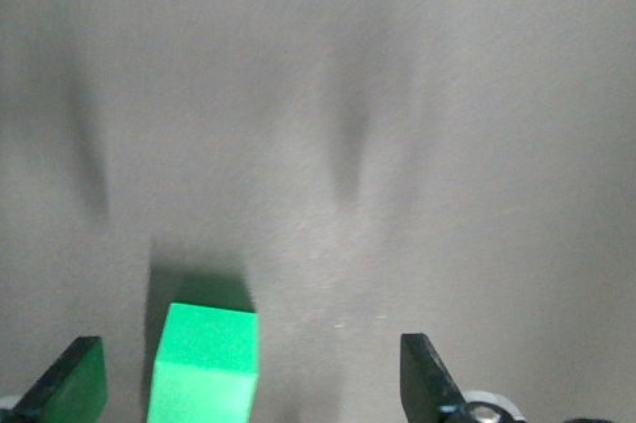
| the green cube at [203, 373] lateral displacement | left: 1.7 cm |
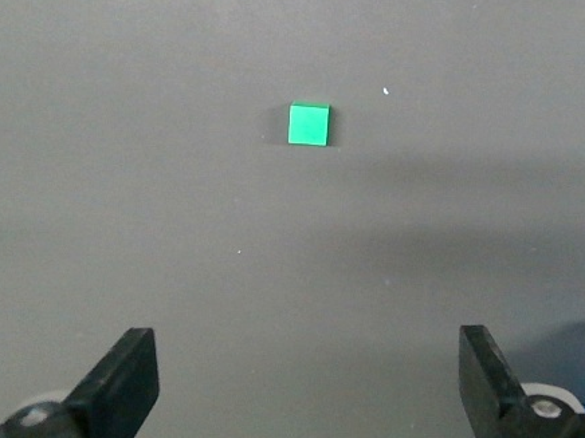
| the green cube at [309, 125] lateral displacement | left: 2.1 cm |
